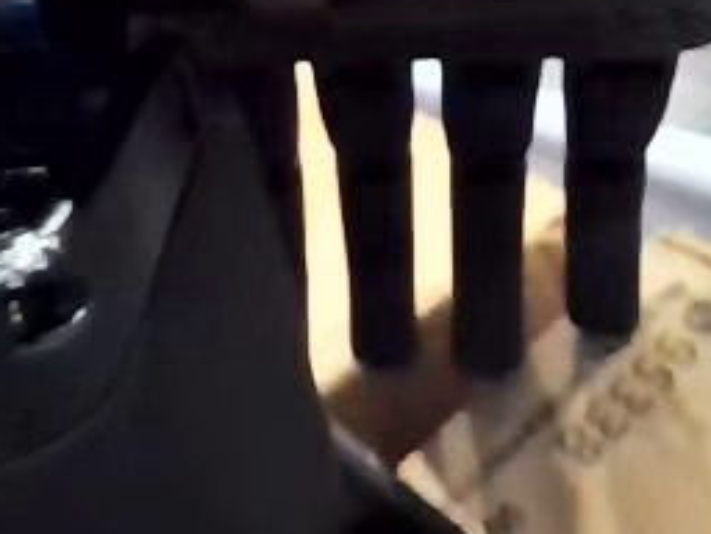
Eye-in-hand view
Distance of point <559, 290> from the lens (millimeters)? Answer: It's 154 millimeters away.
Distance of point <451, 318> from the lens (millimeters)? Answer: It's 143 millimeters away.
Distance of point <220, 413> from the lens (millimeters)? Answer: It's 67 millimeters away.
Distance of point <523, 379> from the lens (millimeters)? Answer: It's 143 millimeters away.
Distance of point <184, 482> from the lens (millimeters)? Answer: It's 64 millimeters away.
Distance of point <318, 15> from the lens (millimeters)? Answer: It's 68 millimeters away.
